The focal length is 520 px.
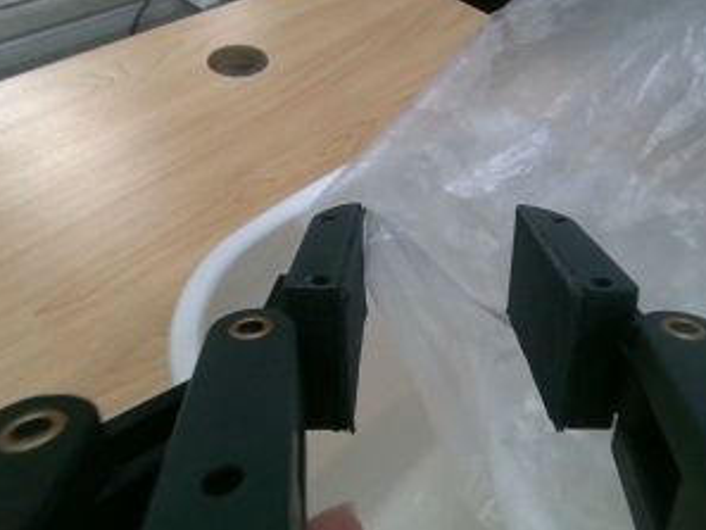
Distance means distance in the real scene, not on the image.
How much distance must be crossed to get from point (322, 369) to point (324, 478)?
0.172m

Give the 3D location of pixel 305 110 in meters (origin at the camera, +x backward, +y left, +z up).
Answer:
(-0.402, 0.035, 0.119)

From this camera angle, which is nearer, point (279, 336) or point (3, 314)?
point (279, 336)

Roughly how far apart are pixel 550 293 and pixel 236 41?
44.5 cm

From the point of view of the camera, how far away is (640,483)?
0.066 m

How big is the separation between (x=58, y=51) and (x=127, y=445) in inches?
68.44

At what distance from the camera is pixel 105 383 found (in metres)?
0.262

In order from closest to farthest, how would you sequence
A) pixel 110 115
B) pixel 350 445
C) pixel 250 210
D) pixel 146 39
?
pixel 350 445 → pixel 250 210 → pixel 110 115 → pixel 146 39

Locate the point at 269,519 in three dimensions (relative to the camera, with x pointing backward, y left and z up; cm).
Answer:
(-4.7, 0.7, -2.3)

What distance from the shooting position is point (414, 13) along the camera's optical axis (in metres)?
0.511

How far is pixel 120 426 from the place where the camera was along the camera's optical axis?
0.235 ft

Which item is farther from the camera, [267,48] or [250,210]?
[267,48]

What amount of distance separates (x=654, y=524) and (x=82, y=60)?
48.6 centimetres

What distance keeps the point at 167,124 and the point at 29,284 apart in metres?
0.148

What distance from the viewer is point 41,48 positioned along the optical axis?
1504 millimetres

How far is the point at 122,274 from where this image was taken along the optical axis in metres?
0.302

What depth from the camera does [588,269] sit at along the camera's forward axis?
3.12 inches

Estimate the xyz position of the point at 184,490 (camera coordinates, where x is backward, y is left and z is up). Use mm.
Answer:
(-51, 16, -22)

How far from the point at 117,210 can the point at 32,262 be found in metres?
0.054

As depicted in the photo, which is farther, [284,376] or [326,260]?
[326,260]

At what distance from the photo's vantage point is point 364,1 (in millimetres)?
519

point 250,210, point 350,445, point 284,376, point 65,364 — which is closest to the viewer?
point 284,376

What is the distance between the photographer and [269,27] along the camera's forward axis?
1.567 ft
